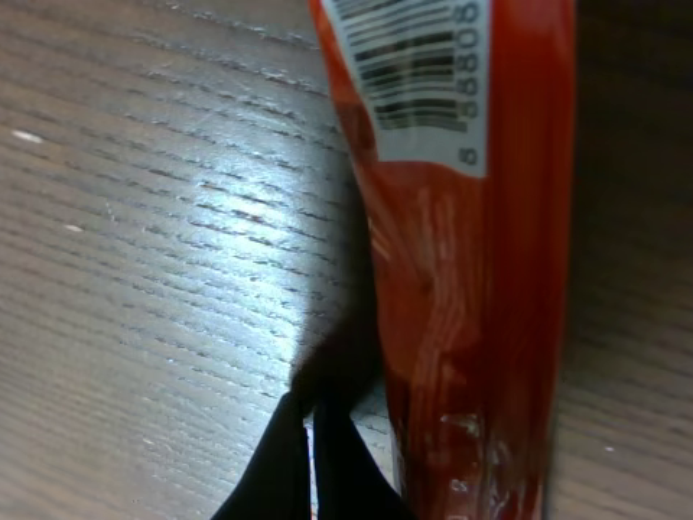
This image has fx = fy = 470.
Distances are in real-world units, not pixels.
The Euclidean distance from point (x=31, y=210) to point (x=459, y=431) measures 3.4 inches.
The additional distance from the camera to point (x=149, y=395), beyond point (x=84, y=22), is 1.5 inches.
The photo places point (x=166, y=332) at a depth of 3.7 inches.
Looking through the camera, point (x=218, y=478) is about 4.5 inches away.
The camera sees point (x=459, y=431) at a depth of 2.9 inches.
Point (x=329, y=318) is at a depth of 3.4 inches.
